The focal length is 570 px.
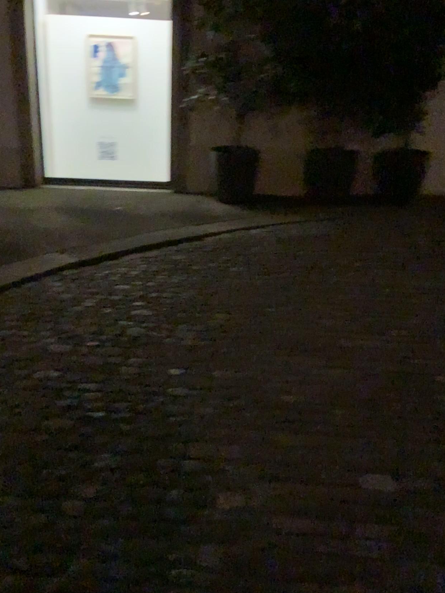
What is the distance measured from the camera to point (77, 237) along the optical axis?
16.1 ft

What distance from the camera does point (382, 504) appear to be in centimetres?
190

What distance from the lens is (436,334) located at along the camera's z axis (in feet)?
10.3

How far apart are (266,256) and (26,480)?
291 centimetres

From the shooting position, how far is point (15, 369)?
276cm

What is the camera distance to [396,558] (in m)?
1.69

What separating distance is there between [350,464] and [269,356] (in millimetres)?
902

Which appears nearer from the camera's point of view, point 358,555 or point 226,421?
point 358,555

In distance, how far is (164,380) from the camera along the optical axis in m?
2.69

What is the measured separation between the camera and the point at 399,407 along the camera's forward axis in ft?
8.10

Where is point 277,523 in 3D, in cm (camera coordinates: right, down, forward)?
(18, 72, 182)

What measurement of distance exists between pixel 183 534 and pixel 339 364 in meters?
1.33

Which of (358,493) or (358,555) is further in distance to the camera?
(358,493)

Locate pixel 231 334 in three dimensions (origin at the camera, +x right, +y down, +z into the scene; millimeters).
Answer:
(51, 212, 3158)

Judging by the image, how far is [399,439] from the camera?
7.35 feet

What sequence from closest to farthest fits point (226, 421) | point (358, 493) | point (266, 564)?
point (266, 564) → point (358, 493) → point (226, 421)

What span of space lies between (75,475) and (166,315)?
1.46 m

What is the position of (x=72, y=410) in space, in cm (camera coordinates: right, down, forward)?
(-64, 49, 244)

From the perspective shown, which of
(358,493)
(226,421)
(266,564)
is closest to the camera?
(266,564)

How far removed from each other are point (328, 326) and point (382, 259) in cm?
148

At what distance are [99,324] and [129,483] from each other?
1414 millimetres

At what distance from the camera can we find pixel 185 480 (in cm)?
202
